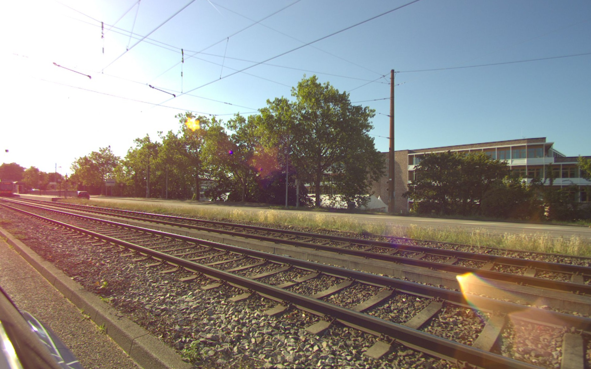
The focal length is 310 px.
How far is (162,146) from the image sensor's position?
189 ft

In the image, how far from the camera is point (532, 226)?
644 inches

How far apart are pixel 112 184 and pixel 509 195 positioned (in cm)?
8034

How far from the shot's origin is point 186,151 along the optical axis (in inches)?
1858

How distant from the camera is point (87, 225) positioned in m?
13.0

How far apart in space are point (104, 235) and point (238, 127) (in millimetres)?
32491

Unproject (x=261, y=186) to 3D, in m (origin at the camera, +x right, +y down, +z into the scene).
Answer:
(-4.10, 0.46, 42.40)

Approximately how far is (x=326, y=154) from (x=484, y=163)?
16607mm

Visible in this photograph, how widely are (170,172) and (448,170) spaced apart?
47.1 metres

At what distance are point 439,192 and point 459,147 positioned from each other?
162ft

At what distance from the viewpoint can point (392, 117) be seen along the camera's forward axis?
83.8 ft

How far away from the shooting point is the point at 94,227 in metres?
12.5

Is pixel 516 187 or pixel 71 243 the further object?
pixel 516 187

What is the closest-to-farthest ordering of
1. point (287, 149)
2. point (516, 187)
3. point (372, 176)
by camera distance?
point (516, 187) < point (287, 149) < point (372, 176)

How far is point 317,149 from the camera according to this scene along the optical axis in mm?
30423

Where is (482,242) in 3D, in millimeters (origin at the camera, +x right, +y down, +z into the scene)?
(4982, 1483, 7994)

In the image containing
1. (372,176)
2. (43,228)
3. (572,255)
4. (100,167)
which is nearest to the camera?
(572,255)

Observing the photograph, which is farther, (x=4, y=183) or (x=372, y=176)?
(x=4, y=183)

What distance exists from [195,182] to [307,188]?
2549 centimetres

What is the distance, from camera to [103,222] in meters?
13.3

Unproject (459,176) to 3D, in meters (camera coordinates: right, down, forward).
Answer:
(16.46, -0.69, 30.05)

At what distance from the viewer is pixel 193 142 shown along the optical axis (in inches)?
1871

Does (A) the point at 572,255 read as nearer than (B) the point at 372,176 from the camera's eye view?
Yes
